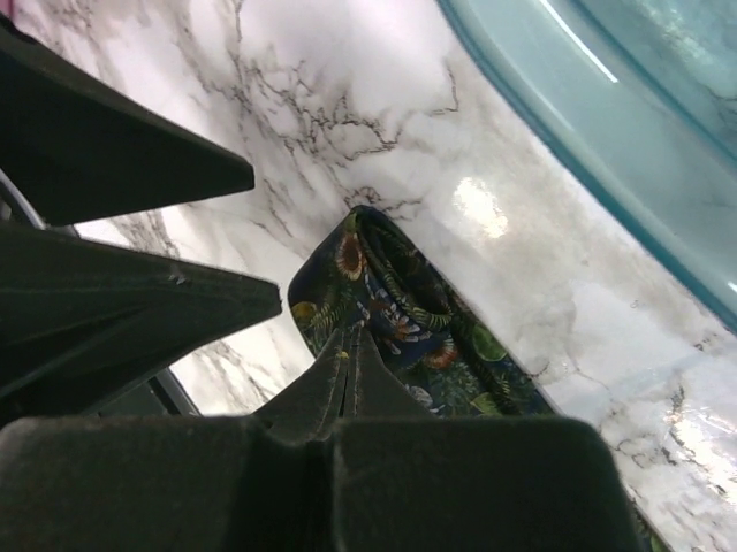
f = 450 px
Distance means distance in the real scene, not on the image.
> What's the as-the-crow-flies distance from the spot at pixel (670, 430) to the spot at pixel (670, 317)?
4.0 centimeters
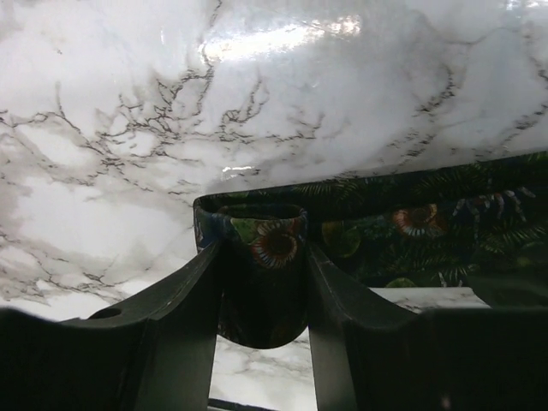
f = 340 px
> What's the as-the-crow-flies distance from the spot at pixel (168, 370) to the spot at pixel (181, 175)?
12.5 centimeters
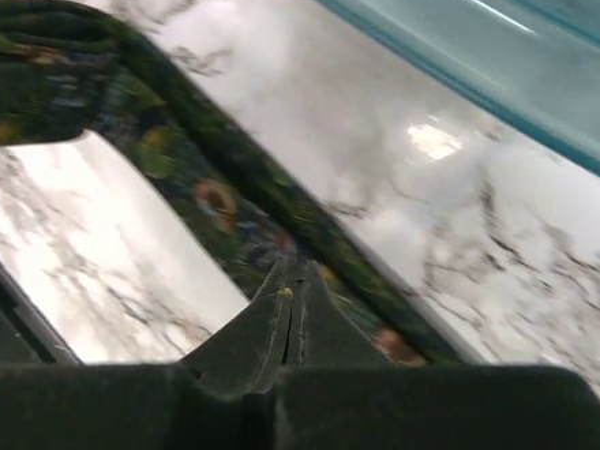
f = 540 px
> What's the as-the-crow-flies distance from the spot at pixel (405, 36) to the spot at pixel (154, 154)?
11.7 centimeters
